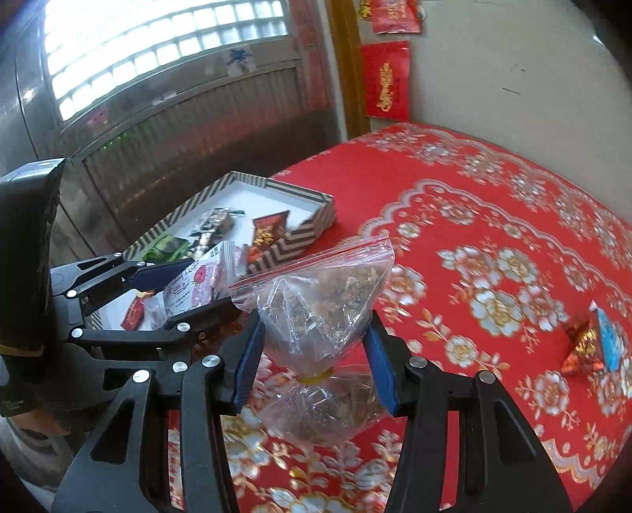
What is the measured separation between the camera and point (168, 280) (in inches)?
6.40

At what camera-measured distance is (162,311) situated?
15.8 cm

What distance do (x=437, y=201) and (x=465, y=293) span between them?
0.158m

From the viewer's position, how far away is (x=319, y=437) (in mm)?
95

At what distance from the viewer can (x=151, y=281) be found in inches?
5.93

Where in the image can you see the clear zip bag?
[320,311]

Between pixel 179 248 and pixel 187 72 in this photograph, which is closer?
pixel 179 248

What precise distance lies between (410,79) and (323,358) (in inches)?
29.00

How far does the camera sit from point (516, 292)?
0.610 ft

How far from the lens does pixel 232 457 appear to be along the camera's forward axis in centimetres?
13.4

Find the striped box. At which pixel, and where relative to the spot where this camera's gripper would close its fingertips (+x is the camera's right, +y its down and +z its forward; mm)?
[312, 231], offset (-2, -67, 145)

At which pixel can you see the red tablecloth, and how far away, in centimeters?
[474,197], 29.9 centimeters

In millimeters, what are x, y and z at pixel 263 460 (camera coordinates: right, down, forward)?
(-37, 152, 133)

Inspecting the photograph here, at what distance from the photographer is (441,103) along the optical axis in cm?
49.2

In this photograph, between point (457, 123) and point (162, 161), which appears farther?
point (457, 123)

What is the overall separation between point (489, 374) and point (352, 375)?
2.34 inches

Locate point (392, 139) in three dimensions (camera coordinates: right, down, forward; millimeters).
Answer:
(178, -267, 483)

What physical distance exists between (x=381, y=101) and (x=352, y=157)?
0.363 m

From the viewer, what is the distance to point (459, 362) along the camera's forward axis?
16.0 cm

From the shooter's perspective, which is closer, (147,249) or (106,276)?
(106,276)
